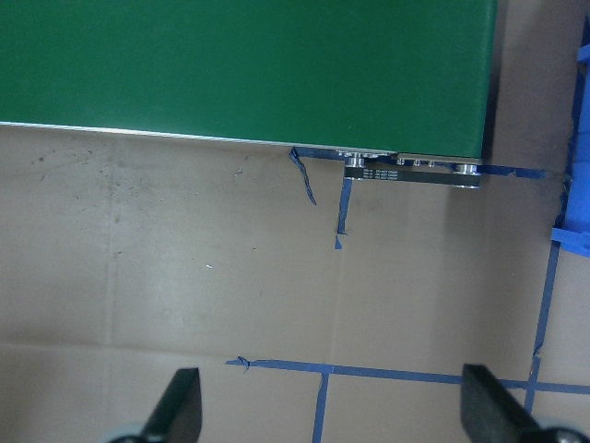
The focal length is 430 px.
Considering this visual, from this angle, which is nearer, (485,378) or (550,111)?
(485,378)

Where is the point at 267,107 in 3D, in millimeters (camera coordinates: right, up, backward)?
(-26, 103, -388)

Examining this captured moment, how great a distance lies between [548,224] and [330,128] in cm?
27.5

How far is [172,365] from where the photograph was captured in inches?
19.05

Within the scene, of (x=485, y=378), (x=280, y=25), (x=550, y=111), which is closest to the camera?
(x=485, y=378)

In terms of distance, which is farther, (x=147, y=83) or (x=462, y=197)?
(x=462, y=197)

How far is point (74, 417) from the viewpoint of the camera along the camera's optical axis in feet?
1.604

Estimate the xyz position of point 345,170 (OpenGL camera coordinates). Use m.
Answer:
(0.048, 0.051, -0.424)

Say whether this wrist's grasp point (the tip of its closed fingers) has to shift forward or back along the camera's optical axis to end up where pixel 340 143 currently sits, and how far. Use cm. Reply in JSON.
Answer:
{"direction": "forward", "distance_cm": 23.1}

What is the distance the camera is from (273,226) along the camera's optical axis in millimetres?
469

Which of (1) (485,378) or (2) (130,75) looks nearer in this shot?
(1) (485,378)

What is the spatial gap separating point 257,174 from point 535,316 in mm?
348

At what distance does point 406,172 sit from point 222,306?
0.244 metres

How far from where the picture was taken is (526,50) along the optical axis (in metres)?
0.453

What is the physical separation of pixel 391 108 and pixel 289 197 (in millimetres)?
143

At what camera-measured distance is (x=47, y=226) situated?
1.531ft

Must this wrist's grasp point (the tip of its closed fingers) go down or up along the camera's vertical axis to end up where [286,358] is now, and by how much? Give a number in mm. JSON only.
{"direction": "down", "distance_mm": 97}

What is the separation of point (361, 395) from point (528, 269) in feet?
0.770

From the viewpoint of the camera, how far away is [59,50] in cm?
38.2

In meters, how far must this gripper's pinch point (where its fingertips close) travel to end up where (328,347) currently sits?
0.335

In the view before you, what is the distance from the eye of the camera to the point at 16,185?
1.514 ft

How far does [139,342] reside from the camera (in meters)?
0.481

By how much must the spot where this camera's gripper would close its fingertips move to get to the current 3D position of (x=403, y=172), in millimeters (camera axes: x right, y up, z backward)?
(89, 104, -247)

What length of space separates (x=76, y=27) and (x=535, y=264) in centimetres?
52.0

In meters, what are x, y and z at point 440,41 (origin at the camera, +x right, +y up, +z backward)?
(0.129, 0.162, -0.385)

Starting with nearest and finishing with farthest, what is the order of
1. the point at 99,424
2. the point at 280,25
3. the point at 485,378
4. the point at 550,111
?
the point at 485,378
the point at 280,25
the point at 550,111
the point at 99,424

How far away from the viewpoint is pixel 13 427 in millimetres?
489
